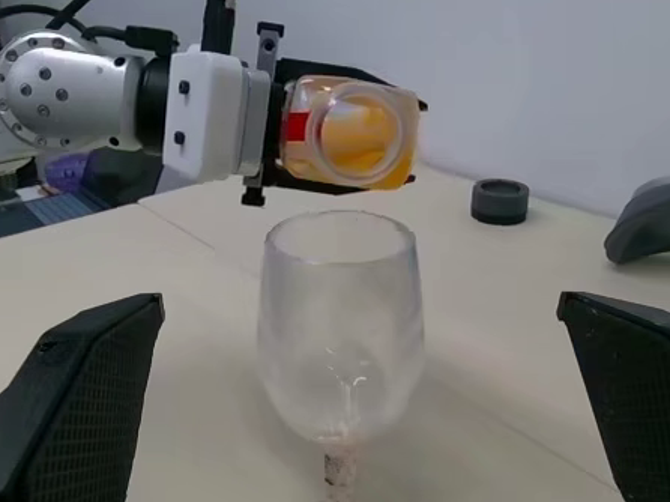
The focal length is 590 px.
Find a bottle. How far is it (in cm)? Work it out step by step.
Pixel: (347, 134)
Endpoints: (283, 123), (415, 141)
Size in pixels = sqrt((415 - 283)^2 + (141 - 123)^2) = 133 px
Real size: about 5.7 cm
Depth = focal length * real size / size in pixels = 590 * 5.7 / 133 = 25.3 cm
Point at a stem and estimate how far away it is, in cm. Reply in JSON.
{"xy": [341, 462], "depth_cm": 24.0}
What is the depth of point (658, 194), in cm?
48.6
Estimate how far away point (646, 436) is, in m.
0.078
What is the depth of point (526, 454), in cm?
34.2
